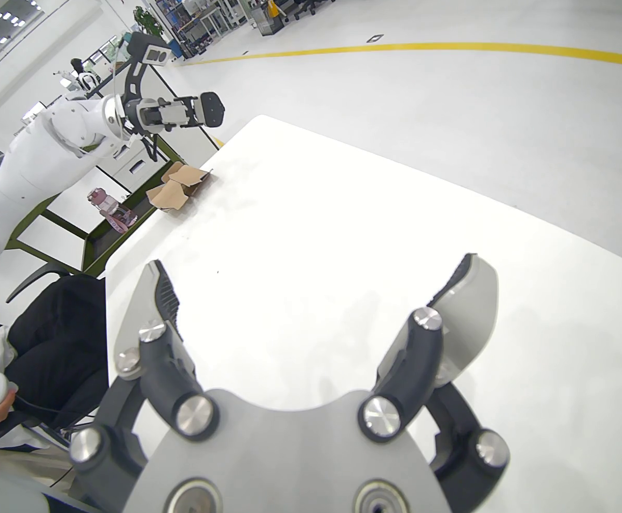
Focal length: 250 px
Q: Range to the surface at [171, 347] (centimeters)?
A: About 7.7 centimeters.
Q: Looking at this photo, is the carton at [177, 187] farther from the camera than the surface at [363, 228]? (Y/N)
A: Y
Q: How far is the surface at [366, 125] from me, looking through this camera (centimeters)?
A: The camera is 143.1 centimeters from the surface at [366, 125].
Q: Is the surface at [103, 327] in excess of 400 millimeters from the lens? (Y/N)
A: Y
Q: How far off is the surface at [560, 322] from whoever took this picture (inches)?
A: Its depth is about 8.1 inches.
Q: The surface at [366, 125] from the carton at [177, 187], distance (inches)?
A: The distance is about 49.4 inches.
